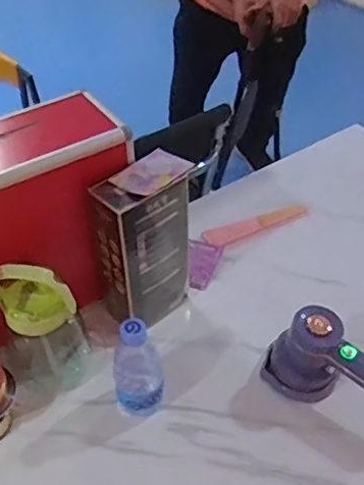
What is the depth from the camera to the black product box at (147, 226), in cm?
83.8
